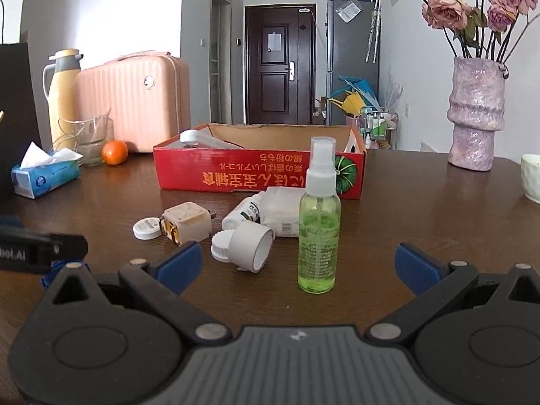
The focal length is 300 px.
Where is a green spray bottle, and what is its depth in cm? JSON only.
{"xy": [319, 207], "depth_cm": 21.3}
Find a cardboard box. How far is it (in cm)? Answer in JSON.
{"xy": [275, 153], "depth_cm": 40.6}
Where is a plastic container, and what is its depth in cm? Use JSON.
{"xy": [249, 209], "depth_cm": 33.1}
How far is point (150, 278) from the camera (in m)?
0.075
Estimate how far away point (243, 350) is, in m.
0.049
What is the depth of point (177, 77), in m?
0.625
